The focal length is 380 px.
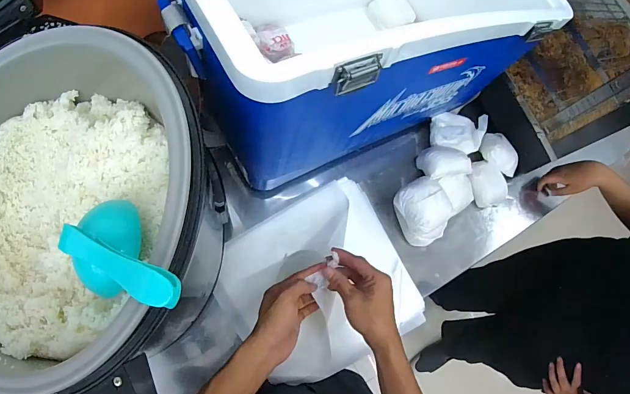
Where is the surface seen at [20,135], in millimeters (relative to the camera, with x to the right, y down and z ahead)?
(-368, -99, 363)

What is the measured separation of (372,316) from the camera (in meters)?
0.44

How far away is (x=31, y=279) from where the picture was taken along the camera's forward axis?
366mm

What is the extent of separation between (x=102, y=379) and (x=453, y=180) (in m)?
0.61

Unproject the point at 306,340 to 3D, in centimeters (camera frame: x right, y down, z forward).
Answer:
(-1.3, 22.2, 55.4)

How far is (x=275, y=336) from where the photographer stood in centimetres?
41.5

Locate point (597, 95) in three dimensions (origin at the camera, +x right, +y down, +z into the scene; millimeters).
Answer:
(473, -200, 489)

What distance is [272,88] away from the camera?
11.89 inches

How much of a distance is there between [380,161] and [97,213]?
53.8cm

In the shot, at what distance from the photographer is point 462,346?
3.640 ft

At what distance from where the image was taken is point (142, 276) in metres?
0.23

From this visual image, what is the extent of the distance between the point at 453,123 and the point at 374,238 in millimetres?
267

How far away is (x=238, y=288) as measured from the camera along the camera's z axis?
1.862ft

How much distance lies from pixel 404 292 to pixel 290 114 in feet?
1.26

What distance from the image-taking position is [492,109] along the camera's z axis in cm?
71.9

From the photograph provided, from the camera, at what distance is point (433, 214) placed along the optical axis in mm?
576
